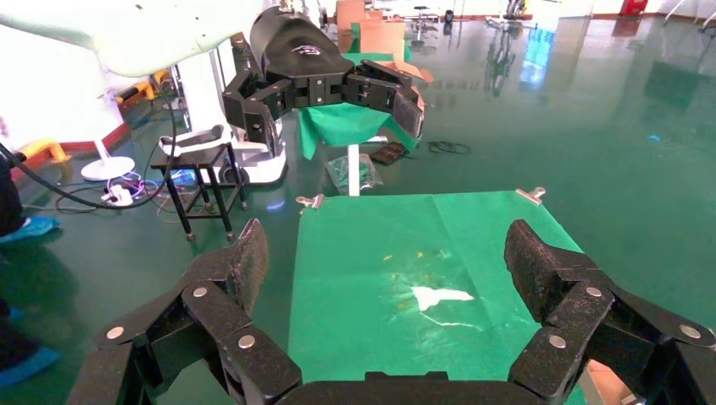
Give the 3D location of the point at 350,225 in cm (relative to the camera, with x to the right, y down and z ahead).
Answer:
(-2.2, 4.4, 84.4)

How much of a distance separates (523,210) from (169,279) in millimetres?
1432

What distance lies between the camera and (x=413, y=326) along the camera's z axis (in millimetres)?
612

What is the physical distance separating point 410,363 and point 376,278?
0.607 feet

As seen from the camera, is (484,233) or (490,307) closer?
(490,307)

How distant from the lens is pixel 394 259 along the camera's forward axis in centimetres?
75.0

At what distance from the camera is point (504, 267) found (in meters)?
0.727

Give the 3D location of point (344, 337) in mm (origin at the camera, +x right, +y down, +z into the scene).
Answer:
(-25, 212, 597)

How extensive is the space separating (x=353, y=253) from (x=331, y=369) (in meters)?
0.260

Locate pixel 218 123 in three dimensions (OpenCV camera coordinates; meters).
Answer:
(-0.664, -0.388, 1.713)

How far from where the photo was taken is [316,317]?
63.0 cm

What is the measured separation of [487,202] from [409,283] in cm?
35.5

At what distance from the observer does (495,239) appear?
80.3 cm

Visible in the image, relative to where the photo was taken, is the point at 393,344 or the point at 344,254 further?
the point at 344,254

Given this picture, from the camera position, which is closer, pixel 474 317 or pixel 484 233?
pixel 474 317

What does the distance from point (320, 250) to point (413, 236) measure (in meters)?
0.205

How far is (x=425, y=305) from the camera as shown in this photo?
2.133 ft

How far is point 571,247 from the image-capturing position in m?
0.786

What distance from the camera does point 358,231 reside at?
824mm

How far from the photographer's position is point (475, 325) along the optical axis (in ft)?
2.022

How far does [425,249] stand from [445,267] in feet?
0.216
